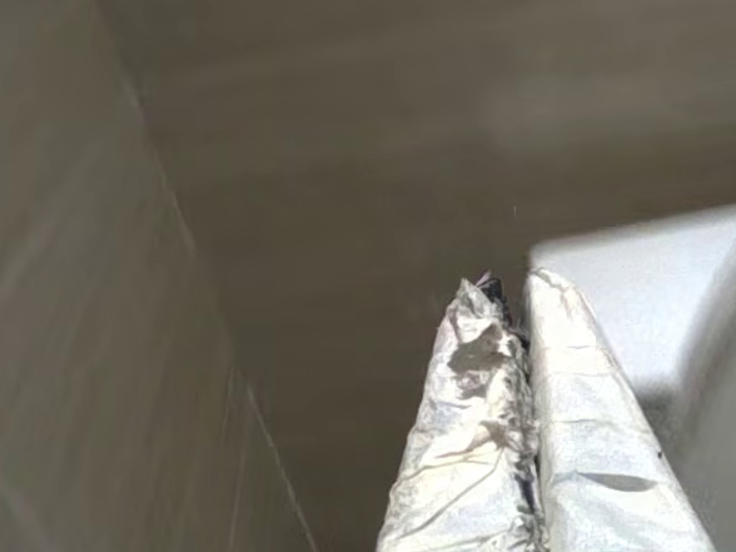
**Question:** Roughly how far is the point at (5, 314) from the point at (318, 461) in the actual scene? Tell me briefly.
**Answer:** Around 0.493 meters.

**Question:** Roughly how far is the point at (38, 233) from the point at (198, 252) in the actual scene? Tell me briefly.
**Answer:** Around 0.282 meters.

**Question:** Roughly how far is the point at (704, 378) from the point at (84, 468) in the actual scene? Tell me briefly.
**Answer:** Around 0.344 meters.

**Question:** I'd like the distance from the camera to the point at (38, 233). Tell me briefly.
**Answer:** The depth is 0.474 meters.

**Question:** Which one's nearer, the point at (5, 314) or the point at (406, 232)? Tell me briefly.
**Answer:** The point at (5, 314) is the nearer one.

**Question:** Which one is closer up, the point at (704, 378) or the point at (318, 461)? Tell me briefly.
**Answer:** I'd say the point at (704, 378).

